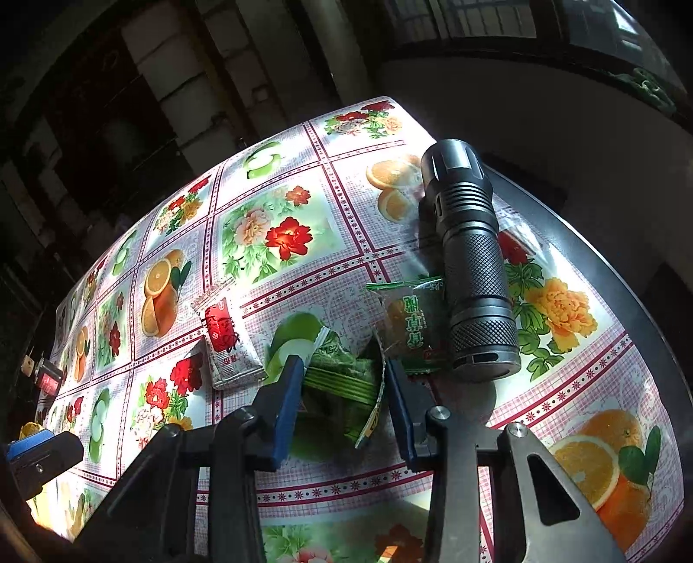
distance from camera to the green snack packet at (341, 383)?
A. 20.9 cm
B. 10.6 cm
B.
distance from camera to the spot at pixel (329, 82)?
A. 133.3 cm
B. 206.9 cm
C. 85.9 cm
A.
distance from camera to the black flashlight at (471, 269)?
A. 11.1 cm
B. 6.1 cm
A.
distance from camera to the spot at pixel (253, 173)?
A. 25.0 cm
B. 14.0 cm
A.
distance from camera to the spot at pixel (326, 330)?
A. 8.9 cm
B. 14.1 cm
B.
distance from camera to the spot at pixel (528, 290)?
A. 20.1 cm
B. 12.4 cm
B.
